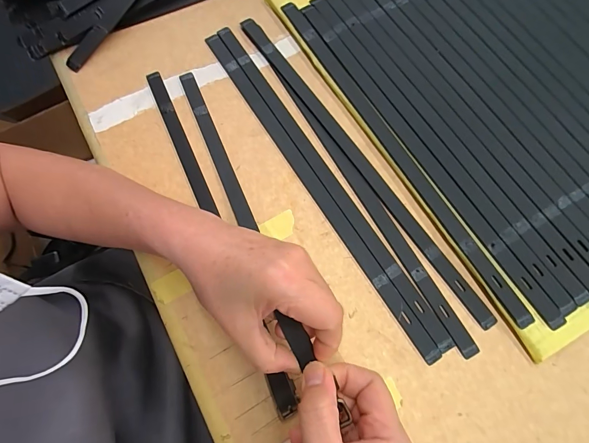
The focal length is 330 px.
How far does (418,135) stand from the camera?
0.339 meters

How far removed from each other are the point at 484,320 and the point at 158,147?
357mm

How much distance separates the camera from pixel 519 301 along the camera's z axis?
289mm

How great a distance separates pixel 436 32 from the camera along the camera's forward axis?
37.5 centimetres

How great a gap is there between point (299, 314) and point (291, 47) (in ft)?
1.011

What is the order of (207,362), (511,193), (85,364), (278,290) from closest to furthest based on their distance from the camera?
(278,290) < (85,364) < (207,362) < (511,193)

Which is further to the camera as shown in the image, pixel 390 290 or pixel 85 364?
pixel 390 290

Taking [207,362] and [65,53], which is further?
[65,53]

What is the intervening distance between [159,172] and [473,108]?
0.339 meters

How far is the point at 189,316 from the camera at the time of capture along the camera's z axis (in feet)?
0.961

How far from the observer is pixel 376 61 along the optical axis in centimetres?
36.0

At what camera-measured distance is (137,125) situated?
342mm

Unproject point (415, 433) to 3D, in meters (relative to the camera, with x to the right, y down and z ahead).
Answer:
(0.101, 0.176, 0.271)

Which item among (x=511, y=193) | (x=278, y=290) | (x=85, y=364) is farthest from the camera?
(x=511, y=193)

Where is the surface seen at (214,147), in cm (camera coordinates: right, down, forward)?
(-8.3, -7.7, 34.1)

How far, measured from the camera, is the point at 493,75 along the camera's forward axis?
0.364 meters

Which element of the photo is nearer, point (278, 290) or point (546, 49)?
point (278, 290)

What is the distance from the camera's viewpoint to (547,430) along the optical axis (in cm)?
27.2

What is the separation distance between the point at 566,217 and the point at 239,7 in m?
0.416

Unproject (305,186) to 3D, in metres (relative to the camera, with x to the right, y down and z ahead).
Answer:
(0.011, -0.035, 0.330)

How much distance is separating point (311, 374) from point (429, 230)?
181 mm

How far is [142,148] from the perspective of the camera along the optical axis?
0.338 meters

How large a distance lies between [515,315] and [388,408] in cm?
15.8
